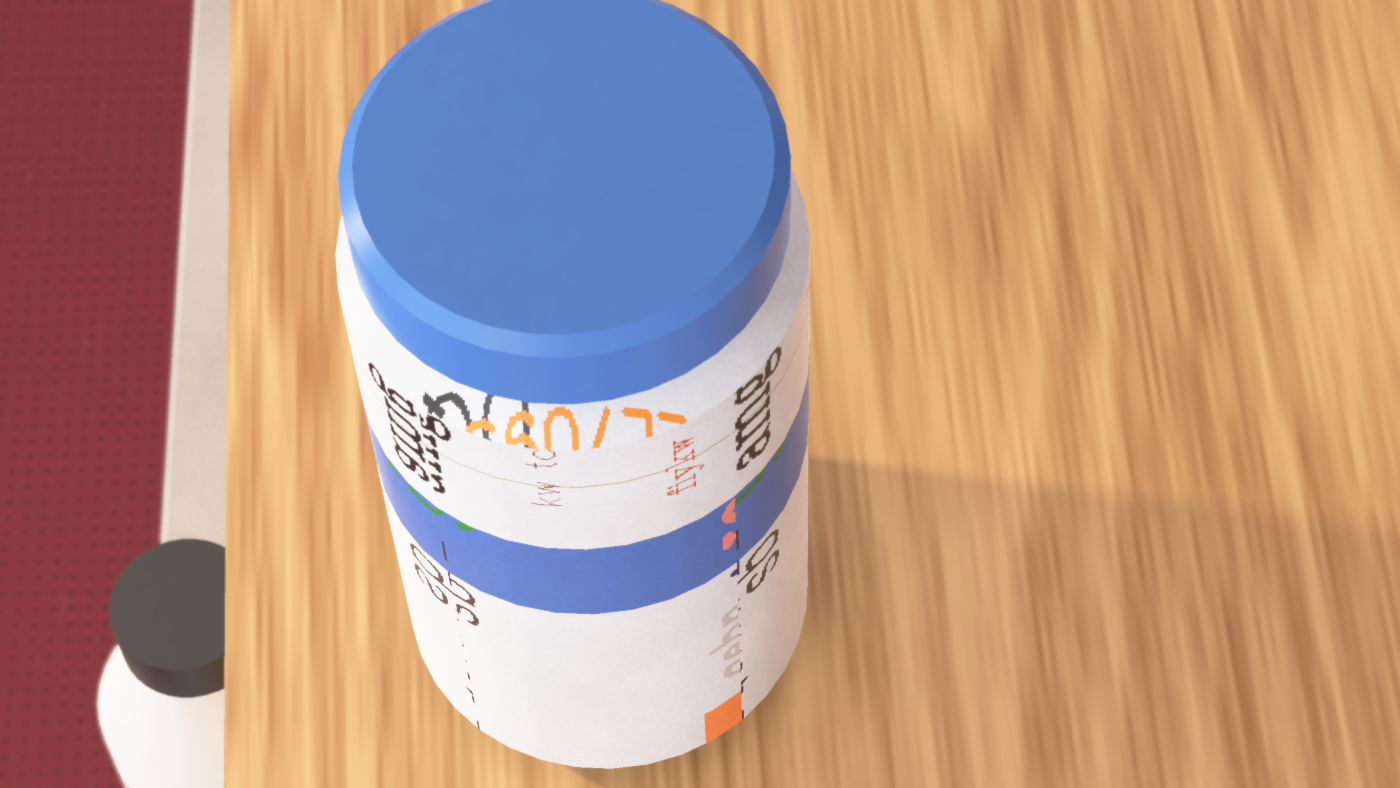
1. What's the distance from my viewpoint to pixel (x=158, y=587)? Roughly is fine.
about 66 cm
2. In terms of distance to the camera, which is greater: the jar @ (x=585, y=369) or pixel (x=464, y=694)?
pixel (x=464, y=694)
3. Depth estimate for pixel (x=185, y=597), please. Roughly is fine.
about 66 cm
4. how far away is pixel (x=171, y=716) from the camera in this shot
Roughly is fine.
about 67 cm
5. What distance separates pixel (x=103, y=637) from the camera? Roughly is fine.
about 182 cm
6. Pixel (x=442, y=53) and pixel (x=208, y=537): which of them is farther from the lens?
pixel (x=208, y=537)
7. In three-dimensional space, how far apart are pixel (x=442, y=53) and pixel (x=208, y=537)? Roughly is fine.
about 43 cm
